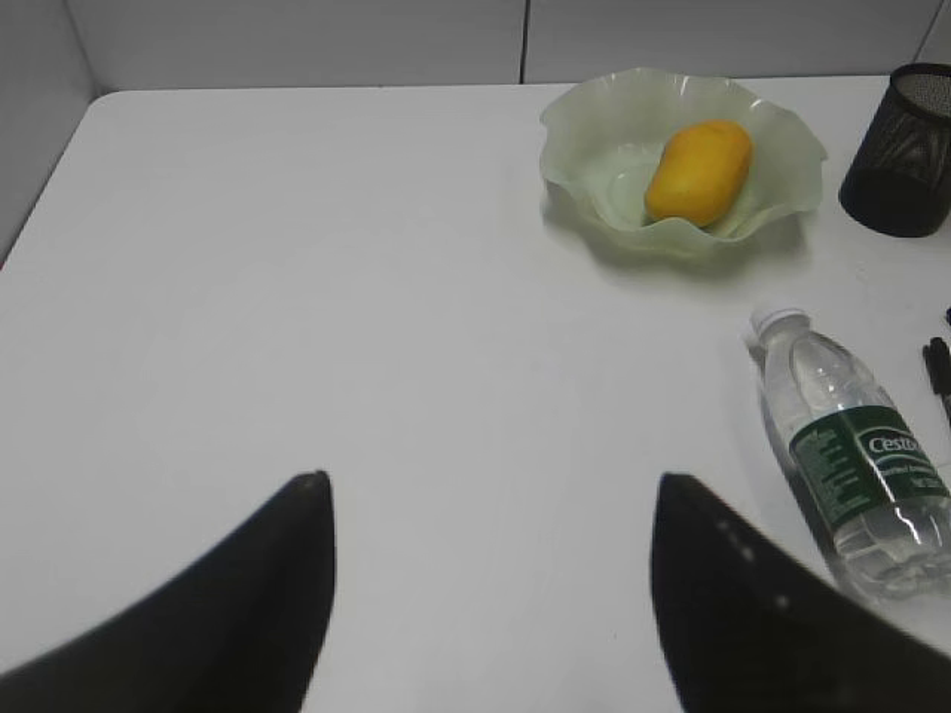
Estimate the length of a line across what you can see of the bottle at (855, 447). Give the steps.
Real size ~ 16.6 cm
Endpoints: (786, 309), (926, 589)
Apparent size = sqrt((926 - 786)**2 + (589 - 309)**2) = 313 px
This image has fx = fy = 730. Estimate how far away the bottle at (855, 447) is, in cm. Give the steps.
Depth = focal length * real size / apparent size = 730 * 16.6 / 313 = 38.7 cm
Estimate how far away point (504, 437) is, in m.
0.423
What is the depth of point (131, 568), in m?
0.365
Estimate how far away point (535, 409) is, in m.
0.438
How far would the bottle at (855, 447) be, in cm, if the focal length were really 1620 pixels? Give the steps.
Depth = focal length * real size / apparent size = 1620 * 16.6 / 313 = 85.9 cm
